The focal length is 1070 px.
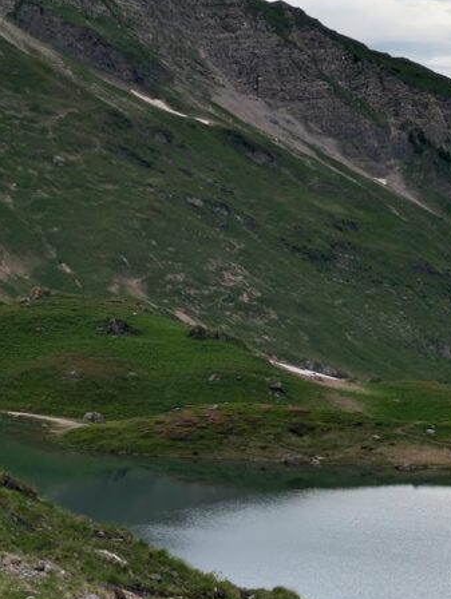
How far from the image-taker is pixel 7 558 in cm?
3322

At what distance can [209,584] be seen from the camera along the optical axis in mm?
38490

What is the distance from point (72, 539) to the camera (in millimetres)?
39461

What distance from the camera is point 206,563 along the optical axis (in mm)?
73302

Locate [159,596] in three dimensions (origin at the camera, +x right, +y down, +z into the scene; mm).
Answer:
(-2226, 10191, 35488)

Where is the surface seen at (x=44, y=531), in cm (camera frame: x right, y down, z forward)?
(-677, 872, 3899)

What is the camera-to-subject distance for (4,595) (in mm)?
27078

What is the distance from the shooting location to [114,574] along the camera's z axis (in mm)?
36927

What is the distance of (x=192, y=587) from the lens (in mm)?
37653

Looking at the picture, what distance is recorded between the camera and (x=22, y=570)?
32173 mm

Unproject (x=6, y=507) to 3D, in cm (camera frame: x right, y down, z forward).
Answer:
(-843, 801, 3999)

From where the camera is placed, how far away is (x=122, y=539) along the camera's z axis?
1669 inches
